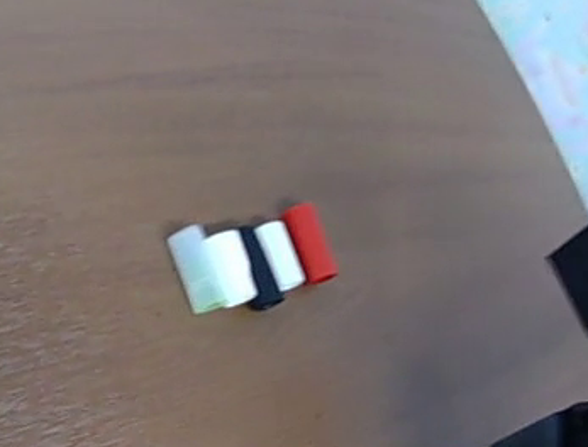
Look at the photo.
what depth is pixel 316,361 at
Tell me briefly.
It's about 33.7 centimetres away.
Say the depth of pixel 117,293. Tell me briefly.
It's 28.8 centimetres away.
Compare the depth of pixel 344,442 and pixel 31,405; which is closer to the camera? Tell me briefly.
The nearer one is pixel 31,405.
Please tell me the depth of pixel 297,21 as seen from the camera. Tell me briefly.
Looks like 45.5 centimetres.
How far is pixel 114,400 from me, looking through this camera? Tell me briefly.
The depth is 26.6 centimetres.
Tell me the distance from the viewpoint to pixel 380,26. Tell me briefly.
It's roughly 52.0 centimetres from the lens.
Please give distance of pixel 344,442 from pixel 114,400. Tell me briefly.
~11.7 centimetres
